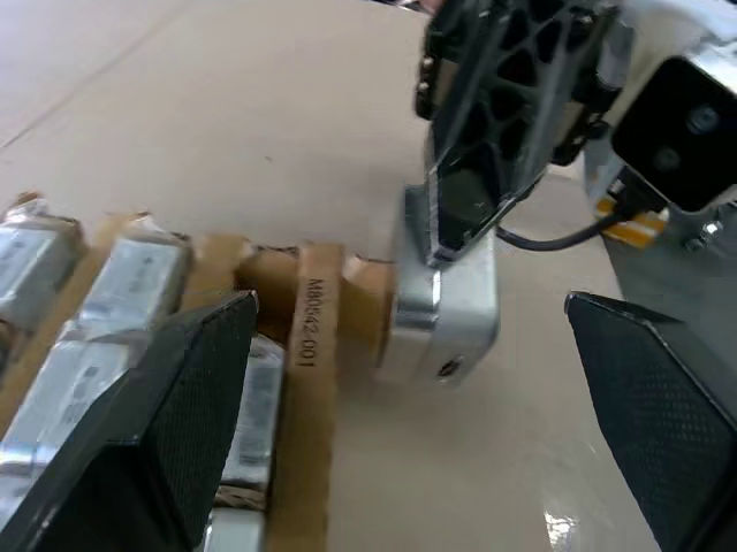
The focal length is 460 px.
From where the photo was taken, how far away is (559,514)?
18.2 cm

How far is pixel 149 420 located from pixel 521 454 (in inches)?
6.89

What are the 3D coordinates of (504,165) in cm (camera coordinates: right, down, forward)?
(3.3, -2.8, 11.2)

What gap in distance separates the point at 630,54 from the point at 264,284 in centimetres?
15.0

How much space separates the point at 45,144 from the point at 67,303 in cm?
16.5

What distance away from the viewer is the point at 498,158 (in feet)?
0.368

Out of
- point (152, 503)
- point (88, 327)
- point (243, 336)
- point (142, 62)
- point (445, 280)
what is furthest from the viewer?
point (142, 62)

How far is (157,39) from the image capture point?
381 millimetres

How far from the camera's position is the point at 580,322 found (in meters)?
0.094

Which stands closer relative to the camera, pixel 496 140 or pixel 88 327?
pixel 496 140

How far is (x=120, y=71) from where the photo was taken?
1.104 feet

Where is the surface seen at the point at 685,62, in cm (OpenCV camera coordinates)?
(8.6, -5.9, 12.3)

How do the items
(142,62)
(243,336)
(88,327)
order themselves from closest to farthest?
(243,336), (88,327), (142,62)

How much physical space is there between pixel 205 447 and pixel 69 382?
0.087 metres

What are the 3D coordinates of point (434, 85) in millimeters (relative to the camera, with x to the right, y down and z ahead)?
(19, -57, 133)

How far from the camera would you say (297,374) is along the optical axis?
158 millimetres

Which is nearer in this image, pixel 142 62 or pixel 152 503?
pixel 152 503

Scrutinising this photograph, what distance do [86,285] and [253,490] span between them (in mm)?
99

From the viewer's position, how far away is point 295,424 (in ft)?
0.481

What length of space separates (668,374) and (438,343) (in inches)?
2.68

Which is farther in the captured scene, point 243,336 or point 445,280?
point 445,280

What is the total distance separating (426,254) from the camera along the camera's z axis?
0.123 m

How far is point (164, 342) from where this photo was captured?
0.235 ft
